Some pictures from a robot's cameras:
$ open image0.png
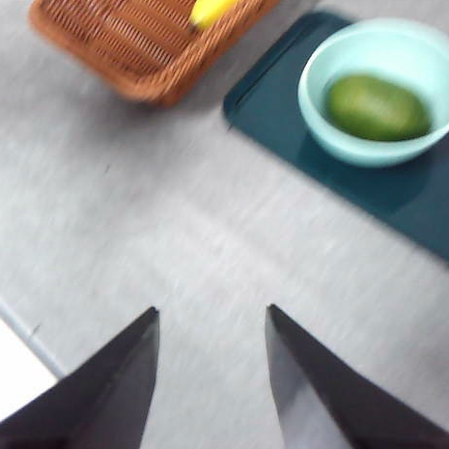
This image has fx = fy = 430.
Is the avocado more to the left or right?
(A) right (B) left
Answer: (A)
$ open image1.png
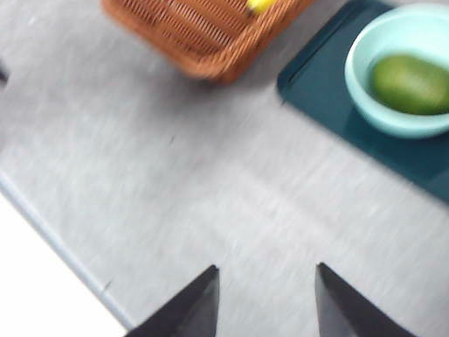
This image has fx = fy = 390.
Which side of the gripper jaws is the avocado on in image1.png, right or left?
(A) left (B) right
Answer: (B)
